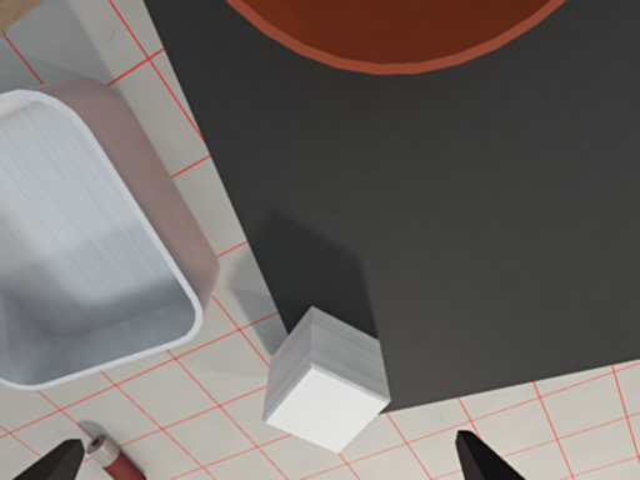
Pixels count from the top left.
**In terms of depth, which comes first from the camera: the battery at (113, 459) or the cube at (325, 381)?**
the cube

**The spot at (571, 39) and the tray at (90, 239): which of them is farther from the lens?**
the tray at (90, 239)

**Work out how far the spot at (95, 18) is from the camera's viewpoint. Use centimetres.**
16.9 centimetres

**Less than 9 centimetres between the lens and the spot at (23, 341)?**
no

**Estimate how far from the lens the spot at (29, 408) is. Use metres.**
0.272 metres

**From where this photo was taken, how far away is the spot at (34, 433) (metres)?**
0.283 metres

